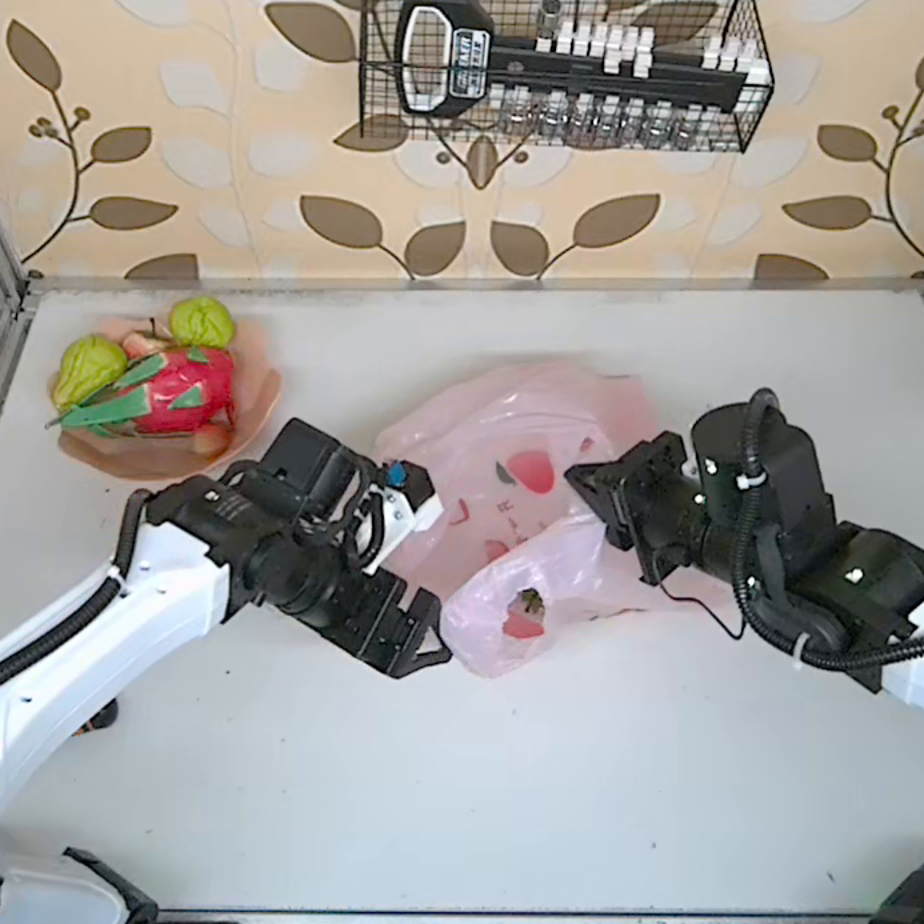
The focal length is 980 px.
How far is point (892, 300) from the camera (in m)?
1.217
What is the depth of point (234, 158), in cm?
111.7
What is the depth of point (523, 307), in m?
1.234
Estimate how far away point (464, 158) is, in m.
1.119
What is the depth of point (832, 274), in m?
1.258
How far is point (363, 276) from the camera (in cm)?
125.7
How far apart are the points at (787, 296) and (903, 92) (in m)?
0.271
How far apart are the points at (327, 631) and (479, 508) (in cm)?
32.8
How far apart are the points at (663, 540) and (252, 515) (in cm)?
28.2
